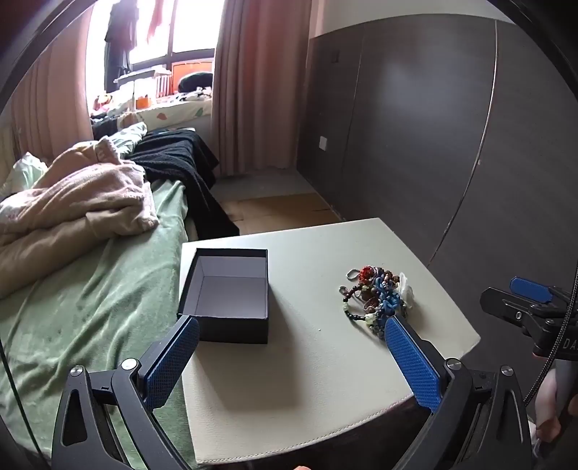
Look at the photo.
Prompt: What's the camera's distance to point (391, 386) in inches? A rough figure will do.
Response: 9 inches.

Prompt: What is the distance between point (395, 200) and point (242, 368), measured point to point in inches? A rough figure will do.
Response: 34 inches.

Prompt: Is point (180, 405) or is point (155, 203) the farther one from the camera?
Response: Point (155, 203).

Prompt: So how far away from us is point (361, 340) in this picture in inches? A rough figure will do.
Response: 11 inches.

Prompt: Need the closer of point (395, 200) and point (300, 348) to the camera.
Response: Point (300, 348).

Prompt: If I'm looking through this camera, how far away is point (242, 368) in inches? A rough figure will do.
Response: 9 inches.

